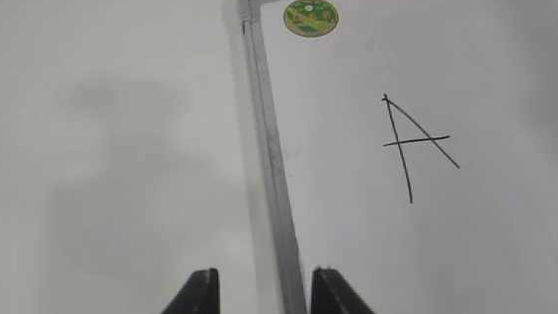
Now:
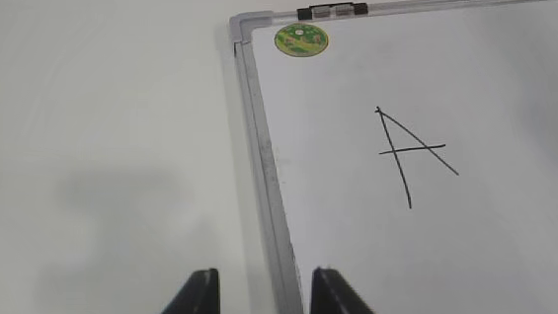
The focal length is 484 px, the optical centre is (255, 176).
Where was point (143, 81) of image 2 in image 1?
[152, 63]
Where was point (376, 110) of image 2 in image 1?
[383, 98]
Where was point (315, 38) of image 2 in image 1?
[325, 14]
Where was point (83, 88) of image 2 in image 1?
[92, 70]
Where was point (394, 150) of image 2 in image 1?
[398, 142]
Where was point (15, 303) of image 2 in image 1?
[41, 292]
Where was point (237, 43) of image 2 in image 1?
[246, 22]
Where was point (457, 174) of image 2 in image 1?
[459, 167]
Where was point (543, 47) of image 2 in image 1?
[557, 28]
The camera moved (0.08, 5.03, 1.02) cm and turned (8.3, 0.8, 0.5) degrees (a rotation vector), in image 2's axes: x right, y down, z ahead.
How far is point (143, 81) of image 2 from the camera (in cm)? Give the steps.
Match in image 1: (152, 63)
Lens distortion: small
With the camera's turn undone = (152, 63) rotated by (-8.3, -0.8, -0.5) degrees = (147, 136)
Shift in y = 136 - 81 = 55 px
Pixels from centre = 136 - 176 = -40 px
Depth = (focal length * move down - pixels from centre * move ahead) / shift = (484 * 5.03 - (-40) * 1.02) / 55 = (2434.52 - (-40.8)) / 55 = 2475.32 / 55 = 45.0 cm
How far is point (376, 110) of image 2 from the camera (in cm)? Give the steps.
Match in image 1: (383, 98)
Lens distortion: small
With the camera's turn undone = (383, 98) rotated by (-8.3, -0.8, -0.5) degrees = (374, 168)
Shift in y = 168 - 110 = 58 px
Pixels from centre = 168 - 176 = -8 px
Depth = (focal length * move down - pixels from centre * move ahead) / shift = (484 * 5.03 - (-8) * 1.02) / 58 = (2434.52 - (-8.16)) / 58 = 2442.68 / 58 = 42.1 cm
